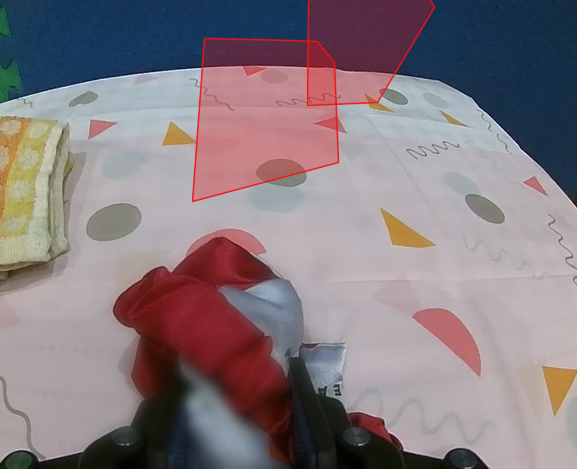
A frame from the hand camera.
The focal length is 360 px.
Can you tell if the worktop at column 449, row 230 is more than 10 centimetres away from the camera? yes
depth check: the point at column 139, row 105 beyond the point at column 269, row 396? yes
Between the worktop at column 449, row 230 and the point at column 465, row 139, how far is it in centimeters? approx. 15.4 centimetres
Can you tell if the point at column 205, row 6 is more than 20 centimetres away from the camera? yes
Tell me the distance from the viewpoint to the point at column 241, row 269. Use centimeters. approx. 11.5 centimetres
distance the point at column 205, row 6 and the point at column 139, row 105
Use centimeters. approx. 13.9 centimetres
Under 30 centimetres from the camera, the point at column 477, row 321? yes
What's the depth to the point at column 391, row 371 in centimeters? approx. 13.0 centimetres
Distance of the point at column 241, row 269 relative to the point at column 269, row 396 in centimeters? approx. 4.3 centimetres
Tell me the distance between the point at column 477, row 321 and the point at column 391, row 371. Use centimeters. approx. 5.6 centimetres
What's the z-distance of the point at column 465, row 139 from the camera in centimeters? approx. 30.3 centimetres
